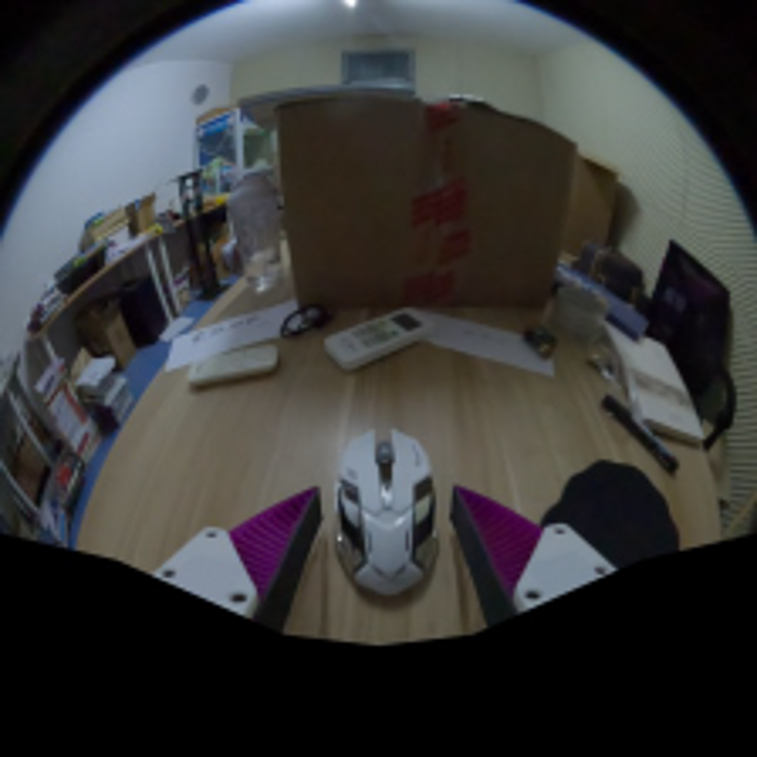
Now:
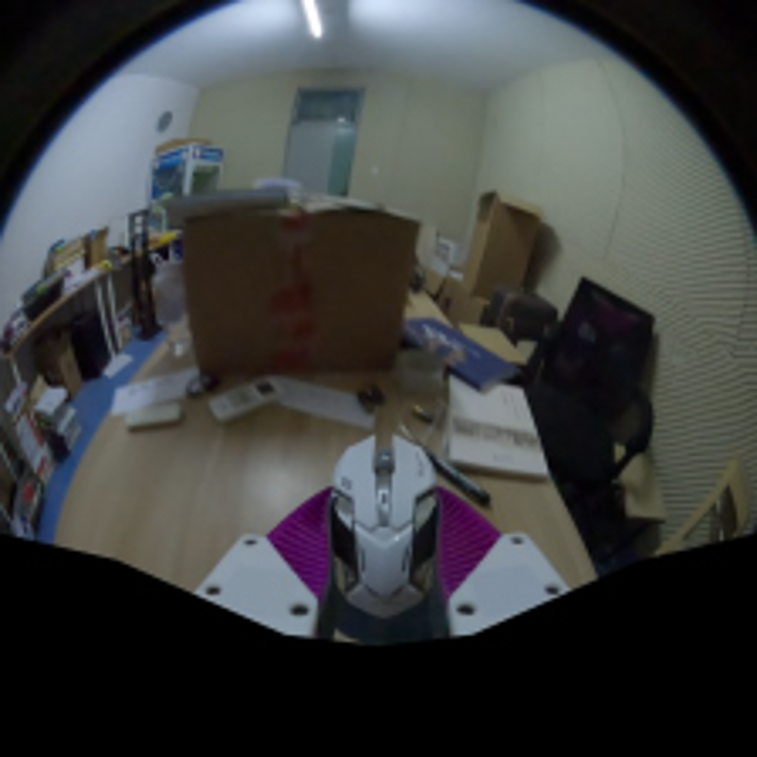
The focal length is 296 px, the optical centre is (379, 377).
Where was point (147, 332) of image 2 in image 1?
[209, 293]
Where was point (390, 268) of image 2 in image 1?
[552, 185]
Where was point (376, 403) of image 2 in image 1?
[552, 346]
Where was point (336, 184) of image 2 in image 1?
hidden
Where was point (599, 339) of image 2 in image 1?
[689, 306]
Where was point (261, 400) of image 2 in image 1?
[405, 337]
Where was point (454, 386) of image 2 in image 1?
[614, 335]
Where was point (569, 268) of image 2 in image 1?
[649, 231]
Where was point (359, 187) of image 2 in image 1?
hidden
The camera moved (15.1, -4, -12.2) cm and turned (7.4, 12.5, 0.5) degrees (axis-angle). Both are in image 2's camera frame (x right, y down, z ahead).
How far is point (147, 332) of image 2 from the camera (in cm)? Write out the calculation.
Match in image 1: (209, 293)
Lens distortion: too large to triangulate
Estimated depth ≈ 196.7 cm
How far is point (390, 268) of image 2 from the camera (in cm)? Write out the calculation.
Match in image 1: (552, 185)
Lens distortion: too large to triangulate
Estimated depth ≈ 49.4 cm
